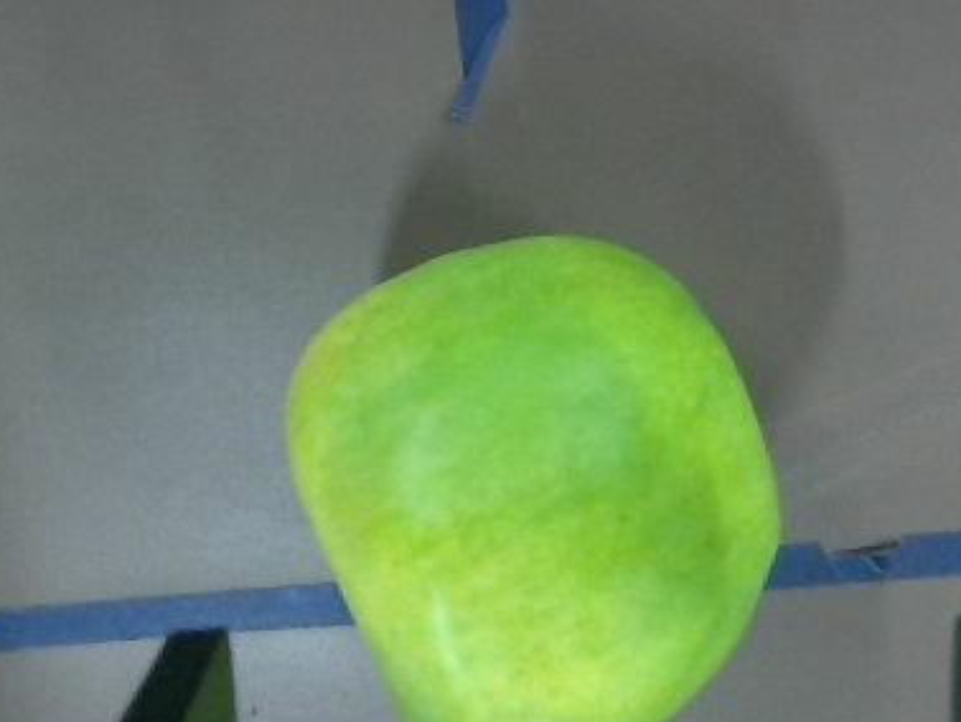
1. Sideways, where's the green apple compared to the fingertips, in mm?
left by 7 millimeters
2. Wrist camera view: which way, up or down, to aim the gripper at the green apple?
up
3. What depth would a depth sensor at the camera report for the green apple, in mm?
roughly 170 millimeters
